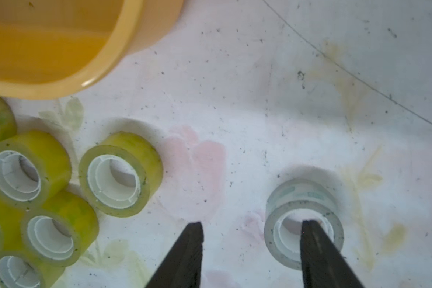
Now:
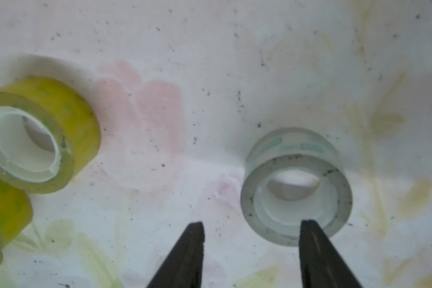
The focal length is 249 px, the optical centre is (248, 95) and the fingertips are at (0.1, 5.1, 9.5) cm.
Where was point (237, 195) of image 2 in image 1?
[260, 228]
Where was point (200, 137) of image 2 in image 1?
[235, 182]
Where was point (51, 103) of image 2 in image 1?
[138, 153]
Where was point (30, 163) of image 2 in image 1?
[113, 194]
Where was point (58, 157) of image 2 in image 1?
[137, 191]
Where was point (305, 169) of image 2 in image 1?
[311, 211]
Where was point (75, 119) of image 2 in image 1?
[151, 164]
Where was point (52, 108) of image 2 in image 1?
[139, 157]
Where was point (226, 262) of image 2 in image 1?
[246, 284]
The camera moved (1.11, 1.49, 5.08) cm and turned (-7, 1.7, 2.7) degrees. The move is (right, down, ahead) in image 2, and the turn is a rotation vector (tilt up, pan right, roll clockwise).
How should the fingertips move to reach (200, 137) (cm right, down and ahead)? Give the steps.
Match in image 1: (235, 182)
Lens distortion: small
With the camera's turn undone = (235, 182) rotated by (7, -1.7, -2.7) degrees = (231, 150)
Shift in x = 231 - 200 = 31 px
Pixels from centre = 231 - 248 = -17 px
Depth = (focal length * move right - pixels from centre * move ahead) / shift = (249 * 1.11 - (-17) * 5.08) / 31 = (276.39 - (-86.36)) / 31 = 362.75 / 31 = 11.7 cm
Right of the camera = (x - centre x) * depth / focal length = (200 - 248) * 11.7 / 249 = -2.3 cm
Down from the camera = (y - centre y) * depth / focal length = (137 - 95) * 11.7 / 249 = 2.0 cm
Offset = (right, down, depth) - fingertips = (-2.3, 2.0, 11.7) - (0.1, 5.1, 9.5) = (-2.4, -3.1, 2.2) cm
Between the fingers? no
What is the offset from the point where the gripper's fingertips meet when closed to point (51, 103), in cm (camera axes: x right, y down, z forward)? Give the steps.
Match in image 1: (138, 153)
Lens distortion: small
With the camera's turn undone = (138, 153) rotated by (7, -1.7, -2.7) degrees = (134, 127)
Shift in x = 134 - 51 = 83 px
Pixels from centre = 134 - 248 = -114 px
Depth = (focal length * move right - pixels from centre * move ahead) / shift = (249 * 1.11 - (-114) * 5.08) / 83 = (276.39 - (-579.12)) / 83 = 855.51 / 83 = 10.3 cm
Right of the camera = (x - centre x) * depth / focal length = (51 - 248) * 10.3 / 249 = -8.1 cm
Down from the camera = (y - centre y) * depth / focal length = (103 - 95) * 10.3 / 249 = 0.3 cm
Offset = (right, down, depth) - fingertips = (-8.1, 0.3, 10.3) - (0.1, 5.1, 9.5) = (-8.2, -4.8, 0.8) cm
Between the fingers? no
